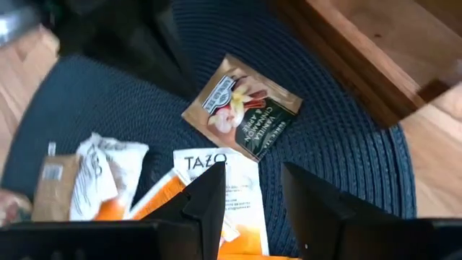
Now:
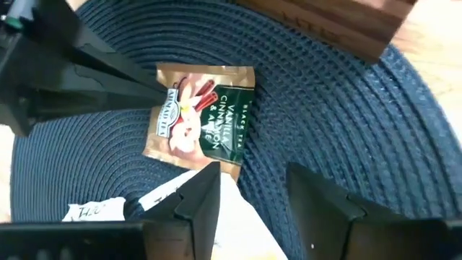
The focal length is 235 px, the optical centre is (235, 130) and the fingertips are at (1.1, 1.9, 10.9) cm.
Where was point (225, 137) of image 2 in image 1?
[257, 136]
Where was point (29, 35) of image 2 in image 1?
out of view
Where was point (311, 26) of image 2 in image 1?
[354, 88]
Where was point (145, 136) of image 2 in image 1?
[190, 103]
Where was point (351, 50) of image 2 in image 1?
[372, 113]
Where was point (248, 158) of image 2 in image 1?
[267, 157]
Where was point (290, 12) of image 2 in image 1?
[346, 73]
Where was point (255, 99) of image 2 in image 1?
[292, 119]
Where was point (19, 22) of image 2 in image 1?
out of view
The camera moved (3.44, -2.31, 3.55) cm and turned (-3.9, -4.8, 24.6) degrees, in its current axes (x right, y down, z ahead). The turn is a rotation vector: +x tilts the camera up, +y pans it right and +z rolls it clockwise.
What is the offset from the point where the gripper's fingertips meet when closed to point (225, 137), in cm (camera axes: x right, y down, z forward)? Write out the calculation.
Same point in image 1: (257, 136)
Lens distortion: small
With the camera's turn undone = (257, 136) rotated by (3.9, 4.8, -24.6) degrees = (274, 106)
Shift in x = 274 - 225 = 49 px
Pixels from centre = 274 - 235 = 39 px
Depth = (focal length * move right - pixels from centre * move ahead) / shift = (235 * 3.44 - 39 * 3.55) / 49 = (808.4 - 138.45) / 49 = 669.95 / 49 = 13.7 cm
Right of the camera = (x - centre x) * depth / focal length = (225 - 235) * 13.7 / 235 = -0.6 cm
Down from the camera = (y - centre y) * depth / focal length = (137 - 130) * 13.7 / 235 = 0.4 cm
Offset = (right, down, depth) - fingertips = (-0.6, 0.4, 13.7) - (1.1, 1.9, 10.9) = (-1.7, -1.5, 2.8) cm
Would the fingertips close on that exact spot? no
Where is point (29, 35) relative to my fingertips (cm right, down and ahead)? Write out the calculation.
Same point in image 1: out of view, so can't triangulate
Estimated depth: about 11.6 cm
Right of the camera = (x - centre x) * depth / focal length = (29 - 235) * 11.6 / 235 = -10.2 cm
Down from the camera = (y - centre y) * depth / focal length = (35 - 130) * 11.6 / 235 = -4.7 cm
Offset = (right, down, depth) - fingertips = (-10.2, -4.7, 11.6) - (1.1, 1.9, 10.9) = (-11.3, -6.6, 0.7) cm
Would the fingertips close on that exact spot? no
